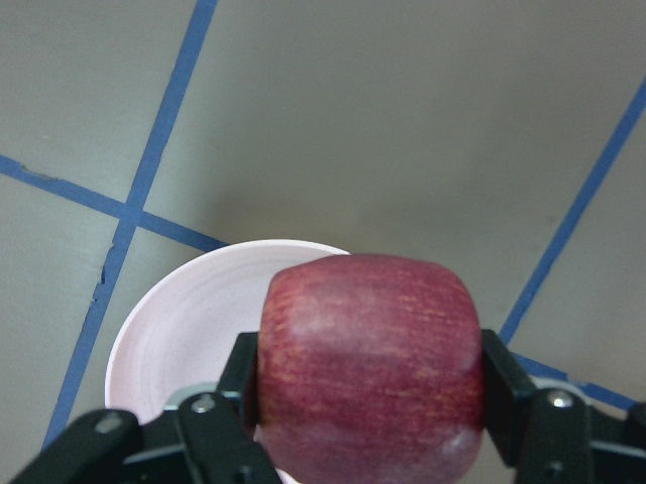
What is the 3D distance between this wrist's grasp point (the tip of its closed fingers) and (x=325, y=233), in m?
0.128

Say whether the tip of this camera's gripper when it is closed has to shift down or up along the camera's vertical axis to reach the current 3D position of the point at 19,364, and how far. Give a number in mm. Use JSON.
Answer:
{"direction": "down", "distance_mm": 37}

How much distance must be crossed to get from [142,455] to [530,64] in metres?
0.265

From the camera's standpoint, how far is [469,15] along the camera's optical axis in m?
0.254

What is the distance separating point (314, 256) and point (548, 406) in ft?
0.542

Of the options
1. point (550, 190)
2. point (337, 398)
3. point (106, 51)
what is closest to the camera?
point (337, 398)

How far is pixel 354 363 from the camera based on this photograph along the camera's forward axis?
124 mm

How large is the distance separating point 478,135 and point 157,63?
0.594 feet

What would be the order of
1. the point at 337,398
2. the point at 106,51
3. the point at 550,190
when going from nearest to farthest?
the point at 337,398, the point at 106,51, the point at 550,190

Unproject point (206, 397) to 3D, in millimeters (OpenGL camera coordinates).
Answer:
(-29, -37, -110)

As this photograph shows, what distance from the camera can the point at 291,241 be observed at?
0.252m

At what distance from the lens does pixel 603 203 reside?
285mm

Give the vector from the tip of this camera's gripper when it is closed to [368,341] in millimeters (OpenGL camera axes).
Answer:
(-1, 12, 34)

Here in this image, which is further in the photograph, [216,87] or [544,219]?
[544,219]

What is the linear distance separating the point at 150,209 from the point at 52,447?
19.1 centimetres

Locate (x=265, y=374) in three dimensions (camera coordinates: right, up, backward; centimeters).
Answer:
(-1.8, -3.7, -13.1)

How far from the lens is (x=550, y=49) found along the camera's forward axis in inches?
10.29

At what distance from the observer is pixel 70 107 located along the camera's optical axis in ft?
0.831

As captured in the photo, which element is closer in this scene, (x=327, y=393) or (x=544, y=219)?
(x=327, y=393)

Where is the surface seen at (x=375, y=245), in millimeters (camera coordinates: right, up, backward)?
(27, -3, -283)

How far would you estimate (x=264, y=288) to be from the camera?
27.6 cm

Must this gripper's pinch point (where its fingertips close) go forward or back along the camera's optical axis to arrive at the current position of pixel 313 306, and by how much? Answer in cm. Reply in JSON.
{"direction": "back", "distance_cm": 2.7}

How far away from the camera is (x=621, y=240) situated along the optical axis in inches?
11.49

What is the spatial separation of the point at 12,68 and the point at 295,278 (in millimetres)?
214

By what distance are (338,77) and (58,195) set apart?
17.0cm

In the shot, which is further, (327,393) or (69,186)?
(69,186)

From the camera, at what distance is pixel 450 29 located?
0.256 meters
